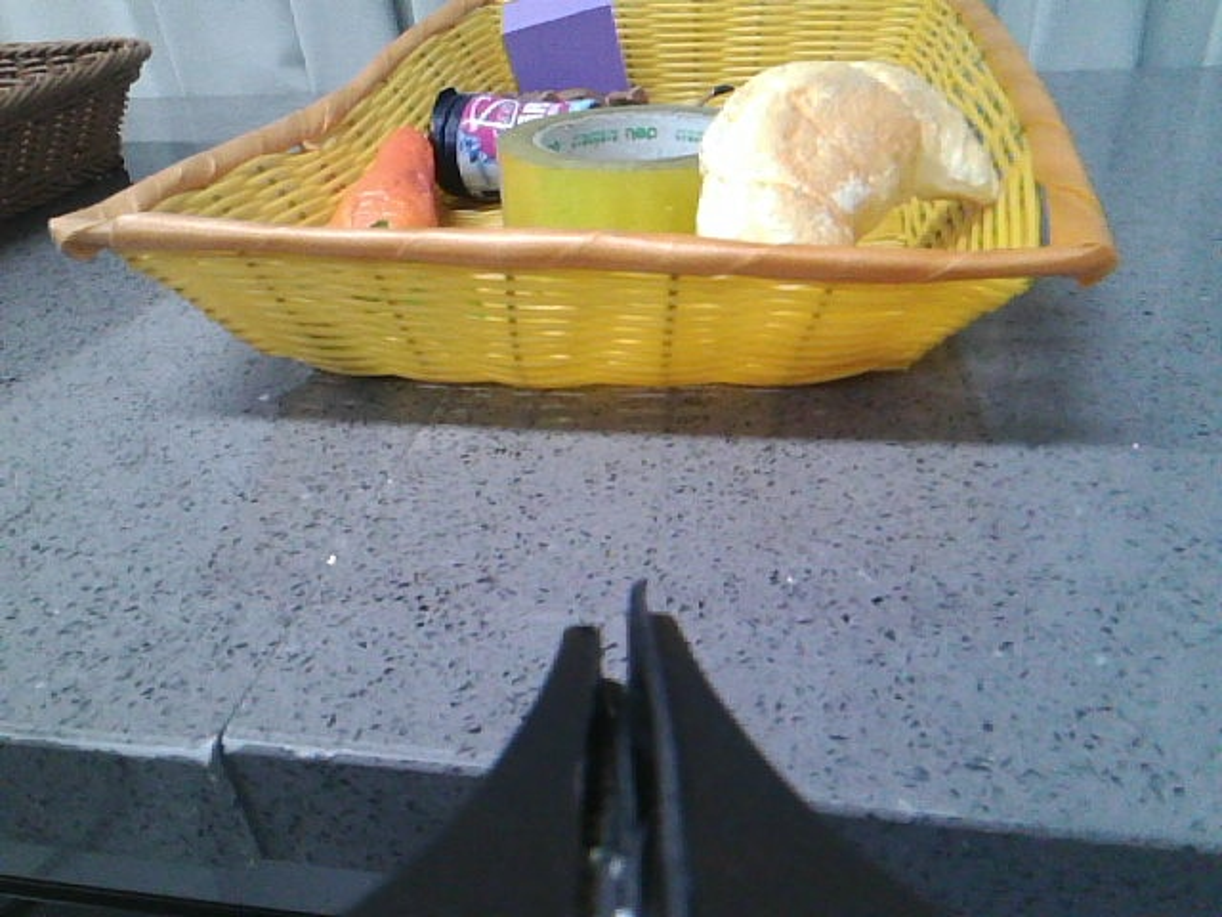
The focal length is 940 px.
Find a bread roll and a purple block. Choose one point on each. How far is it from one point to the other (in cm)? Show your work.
Bread roll: pixel (821, 144), depth: about 28.0 cm
Purple block: pixel (562, 42), depth: about 50.0 cm
Offset across the image: about 14.9 cm
Depth offset = 50.0 - 28.0 = 22.0 cm
Total distance = sqrt(offset across the image^2 + depth offset^2) = sqrt(14.9^2 + 22.0^2) = 26.6 cm
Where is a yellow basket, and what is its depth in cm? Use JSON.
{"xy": [468, 300], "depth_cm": 27.7}
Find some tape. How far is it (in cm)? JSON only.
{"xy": [604, 167], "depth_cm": 32.4}
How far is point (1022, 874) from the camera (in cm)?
17.0
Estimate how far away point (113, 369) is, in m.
0.349
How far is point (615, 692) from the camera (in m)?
0.098
